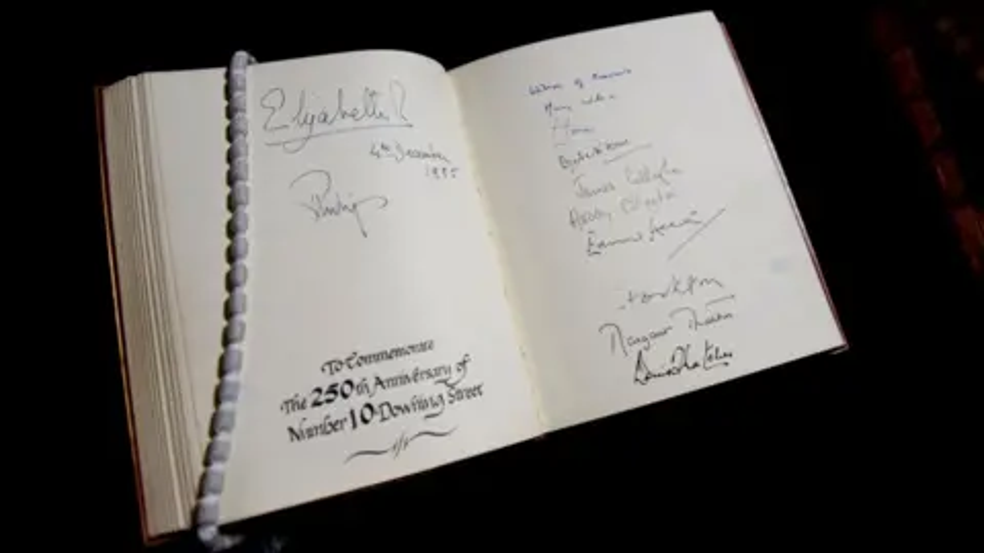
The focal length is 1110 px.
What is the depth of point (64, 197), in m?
0.76
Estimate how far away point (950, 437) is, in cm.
73.4
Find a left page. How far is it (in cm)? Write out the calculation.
Pixel: (341, 277)
Endpoints: (292, 64), (390, 478)
Apparent span = √((390 − 292)² + (478 − 64)²) = 425 px
Physical span ≈ 25.2 cm
Distance from the camera = focal length × physical span ÷ apparent span = 1110 × 25.2 ÷ 425 = 65.8 cm
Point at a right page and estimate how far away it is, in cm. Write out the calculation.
Pixel: (638, 218)
Endpoints: (564, 37), (712, 381)
Apparent span = √((712 − 564)² + (381 − 37)²) = 374 px
Physical span ≈ 24.0 cm
Distance from the camera = focal length × physical span ÷ apparent span = 1110 × 24.0 ÷ 374 = 71.2 cm
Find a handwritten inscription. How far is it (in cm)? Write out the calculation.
Pixel: (382, 396)
Endpoints: (283, 414), (480, 381)
Apparent span = √((480 − 283)² + (414 − 381)²) = 200 px
Physical span ≈ 11.5 cm
Distance from the camera = focal length × physical span ÷ apparent span = 1110 × 11.5 ÷ 200 = 63.8 cm
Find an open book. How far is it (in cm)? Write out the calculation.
Pixel: (445, 252)
Endpoints: (119, 314), (790, 197)
Apparent span = √((790 − 119)² + (314 − 197)²) = 681 px
Physical span ≈ 41.7 cm
Distance from the camera = focal length × physical span ÷ apparent span = 1110 × 41.7 ÷ 681 = 68.0 cm
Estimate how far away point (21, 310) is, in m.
0.73
